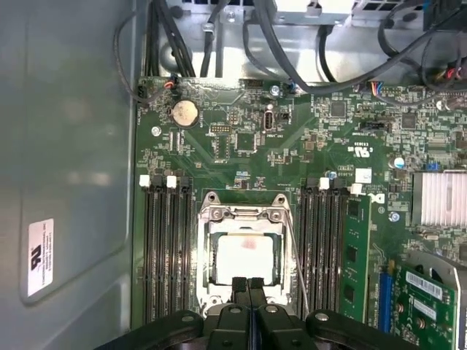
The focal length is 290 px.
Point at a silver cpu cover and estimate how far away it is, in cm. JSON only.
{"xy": [244, 240], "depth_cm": 22.5}
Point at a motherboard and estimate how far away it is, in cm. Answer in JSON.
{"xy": [270, 181], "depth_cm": 23.3}
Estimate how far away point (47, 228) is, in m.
0.128
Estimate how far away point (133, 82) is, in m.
0.226
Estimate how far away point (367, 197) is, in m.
0.202
